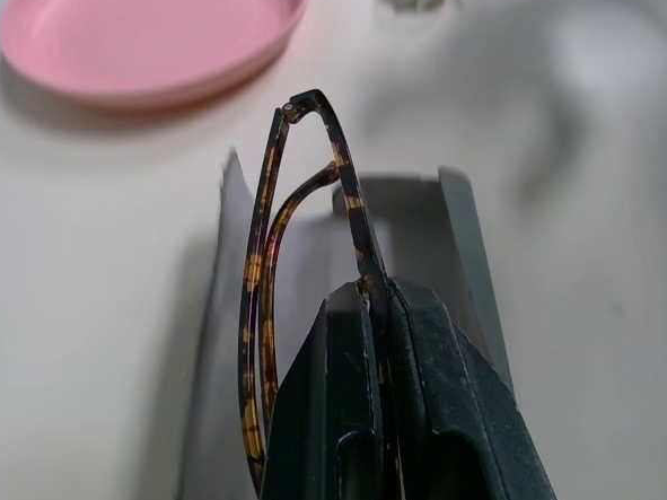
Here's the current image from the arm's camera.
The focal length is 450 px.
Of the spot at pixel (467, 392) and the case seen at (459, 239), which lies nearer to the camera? The spot at pixel (467, 392)
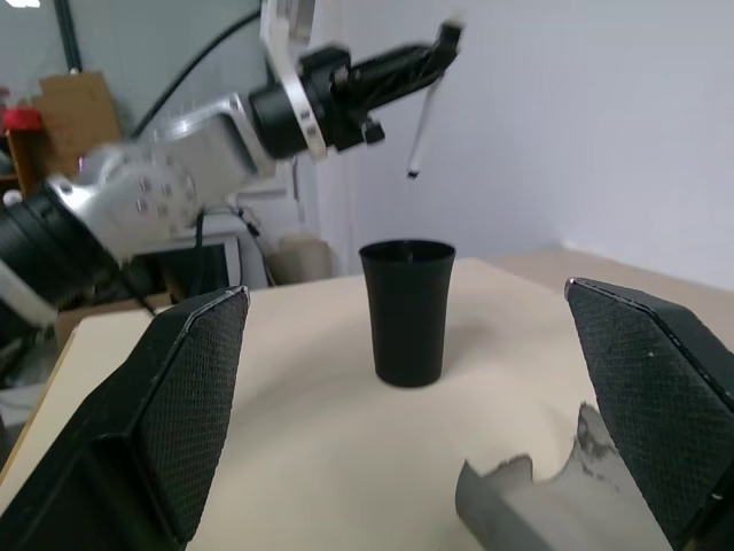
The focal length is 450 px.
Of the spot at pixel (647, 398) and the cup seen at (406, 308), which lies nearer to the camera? The spot at pixel (647, 398)
